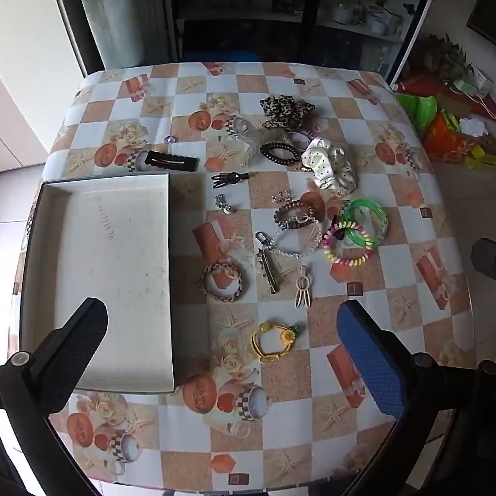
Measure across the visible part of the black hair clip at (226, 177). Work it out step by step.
Physical size ≈ 5.2 cm
Edges: (214, 181), (247, 172)
Apparent size = √((247 - 214)² + (181 - 172)²) = 34 px
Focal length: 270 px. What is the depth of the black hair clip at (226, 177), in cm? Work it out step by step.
Depth = focal length × physical size / apparent size = 270 × 5.2 / 34 = 41.3 cm
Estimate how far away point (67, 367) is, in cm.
7.3
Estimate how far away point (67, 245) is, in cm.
35.6
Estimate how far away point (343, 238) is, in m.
0.37
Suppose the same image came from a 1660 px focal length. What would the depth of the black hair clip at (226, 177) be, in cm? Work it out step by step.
Depth = focal length × physical size / apparent size = 1660 × 5.2 / 34 = 253.9 cm
